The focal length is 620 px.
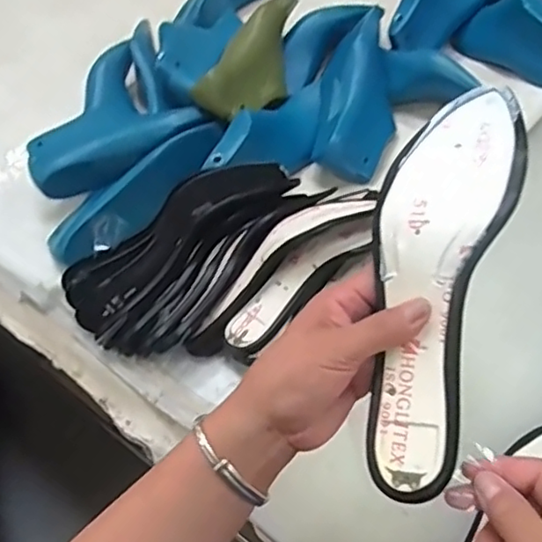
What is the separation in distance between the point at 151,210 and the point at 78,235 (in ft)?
0.30

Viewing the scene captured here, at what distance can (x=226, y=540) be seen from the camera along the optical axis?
373mm

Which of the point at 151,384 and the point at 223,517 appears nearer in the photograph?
the point at 223,517

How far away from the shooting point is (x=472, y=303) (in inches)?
23.10

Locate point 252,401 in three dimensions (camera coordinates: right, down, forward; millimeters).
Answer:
(-10, 72, 341)

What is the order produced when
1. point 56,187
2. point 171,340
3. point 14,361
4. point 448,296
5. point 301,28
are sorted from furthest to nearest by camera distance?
1. point 14,361
2. point 301,28
3. point 56,187
4. point 171,340
5. point 448,296

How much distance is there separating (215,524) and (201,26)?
881mm

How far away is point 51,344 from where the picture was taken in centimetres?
74.1

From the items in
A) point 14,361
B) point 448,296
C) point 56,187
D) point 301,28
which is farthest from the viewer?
point 14,361

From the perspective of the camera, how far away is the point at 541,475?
0.31 metres

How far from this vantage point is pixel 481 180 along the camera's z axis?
0.35 meters

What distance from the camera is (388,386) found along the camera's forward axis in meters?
0.35

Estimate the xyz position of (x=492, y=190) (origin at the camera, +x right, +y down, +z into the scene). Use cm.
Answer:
(12.6, -4.6, 34.3)

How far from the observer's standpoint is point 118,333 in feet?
2.17

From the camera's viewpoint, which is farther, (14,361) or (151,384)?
(14,361)

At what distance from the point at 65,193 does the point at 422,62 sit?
1.663 feet

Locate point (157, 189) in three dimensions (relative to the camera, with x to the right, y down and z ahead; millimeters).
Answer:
(-138, -99, 782)

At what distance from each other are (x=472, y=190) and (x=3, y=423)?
5.401 feet

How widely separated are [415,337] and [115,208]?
0.51 metres

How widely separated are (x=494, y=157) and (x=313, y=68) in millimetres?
624

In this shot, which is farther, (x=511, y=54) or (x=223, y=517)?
(x=511, y=54)

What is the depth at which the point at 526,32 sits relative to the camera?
2.746ft

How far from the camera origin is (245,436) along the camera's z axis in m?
0.34
